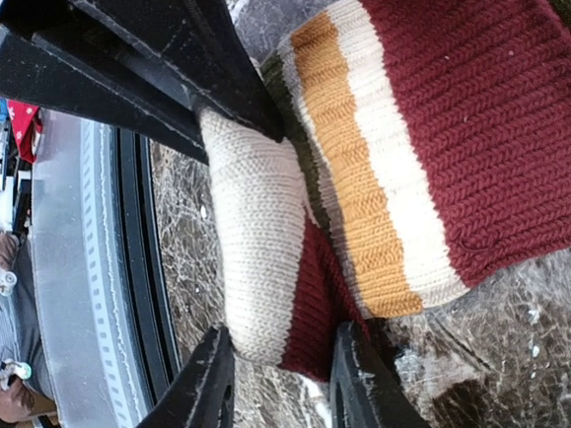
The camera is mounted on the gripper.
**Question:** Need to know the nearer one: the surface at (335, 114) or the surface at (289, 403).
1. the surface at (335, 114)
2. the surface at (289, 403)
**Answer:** 1. the surface at (335, 114)

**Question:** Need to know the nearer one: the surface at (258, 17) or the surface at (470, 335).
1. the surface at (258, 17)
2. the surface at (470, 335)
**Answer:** 2. the surface at (470, 335)

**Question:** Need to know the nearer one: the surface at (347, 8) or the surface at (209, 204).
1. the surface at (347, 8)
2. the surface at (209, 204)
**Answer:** 1. the surface at (347, 8)

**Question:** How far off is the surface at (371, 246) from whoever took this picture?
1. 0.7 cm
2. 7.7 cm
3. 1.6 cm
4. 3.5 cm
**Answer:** 2. 7.7 cm

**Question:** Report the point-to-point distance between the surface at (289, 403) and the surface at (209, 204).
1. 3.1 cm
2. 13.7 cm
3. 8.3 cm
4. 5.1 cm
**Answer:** 3. 8.3 cm

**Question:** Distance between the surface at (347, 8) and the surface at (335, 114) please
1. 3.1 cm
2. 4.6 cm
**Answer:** 1. 3.1 cm

